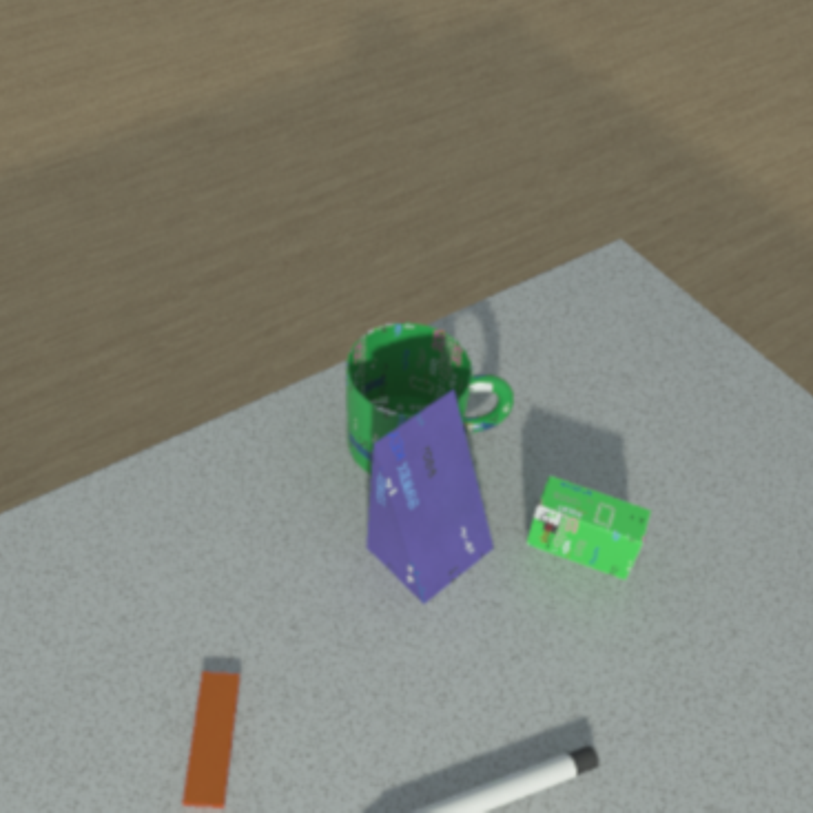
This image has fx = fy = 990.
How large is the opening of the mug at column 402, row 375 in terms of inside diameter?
70 mm
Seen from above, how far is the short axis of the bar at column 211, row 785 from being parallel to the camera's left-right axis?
5 degrees
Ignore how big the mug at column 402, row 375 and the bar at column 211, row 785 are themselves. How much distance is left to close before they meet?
147 mm
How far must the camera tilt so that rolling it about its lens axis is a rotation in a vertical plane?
50 degrees
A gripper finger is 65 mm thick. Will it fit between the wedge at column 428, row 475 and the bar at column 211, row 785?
Yes
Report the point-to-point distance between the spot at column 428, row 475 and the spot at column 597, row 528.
96 mm
